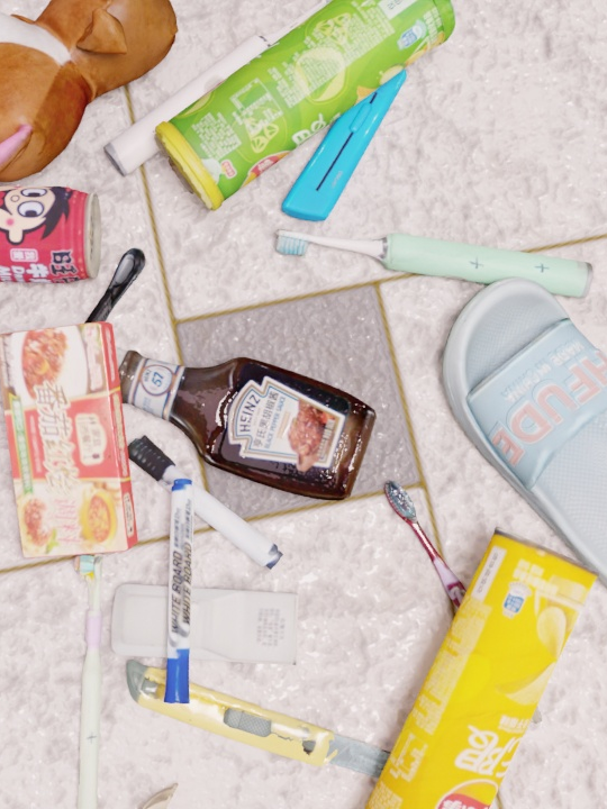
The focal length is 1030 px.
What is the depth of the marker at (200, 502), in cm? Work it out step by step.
Edge pixels: (129, 442), (276, 564)
Actual size across the line of sight ≈ 13.1 cm
Size in the image = √((276 - 129)² + (564 - 442)²) = 191 px
Depth = focal length × actual size / size in the image = 1030 × 13.1 / 191 = 70.6 cm
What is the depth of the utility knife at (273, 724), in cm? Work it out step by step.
Edge pixels: (127, 679), (381, 770)
Actual size across the line of sight ≈ 18.1 cm
Size in the image = √((381 - 127)² + (770 - 679)²) = 270 px
Depth = focal length × actual size / size in the image = 1030 × 18.1 / 270 = 69.0 cm
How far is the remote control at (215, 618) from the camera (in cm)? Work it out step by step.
Edge pixels: (111, 618), (297, 629)
Actual size across the line of sight ≈ 12.5 cm
Size in the image = √((297 - 111)² + (629 - 618)²) = 186 px
Depth = focal length × actual size / size in the image = 1030 × 12.5 / 186 = 69.2 cm
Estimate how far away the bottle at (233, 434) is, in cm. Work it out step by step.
Edge pixels: (119, 367), (366, 449)
Actual size across the line of sight ≈ 17.9 cm
Size in the image = √((366 - 119)² + (449 - 367)²) = 260 px
Depth = focal length × actual size / size in the image = 1030 × 17.9 / 260 = 70.9 cm
